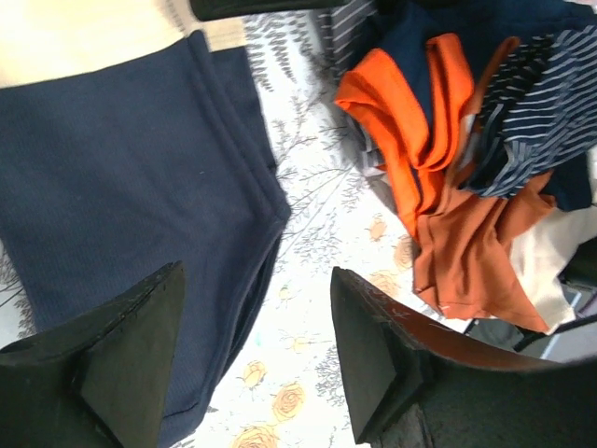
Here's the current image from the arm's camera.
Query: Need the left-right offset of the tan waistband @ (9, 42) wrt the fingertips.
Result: 11.7 centimeters left
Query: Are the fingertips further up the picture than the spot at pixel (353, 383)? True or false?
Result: true
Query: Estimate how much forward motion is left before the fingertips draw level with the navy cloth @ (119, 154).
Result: approximately 7.9 centimeters
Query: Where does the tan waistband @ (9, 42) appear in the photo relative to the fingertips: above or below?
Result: above
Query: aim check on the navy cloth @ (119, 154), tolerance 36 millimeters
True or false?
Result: false
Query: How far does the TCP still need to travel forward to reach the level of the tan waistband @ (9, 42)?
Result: approximately 10.4 centimeters
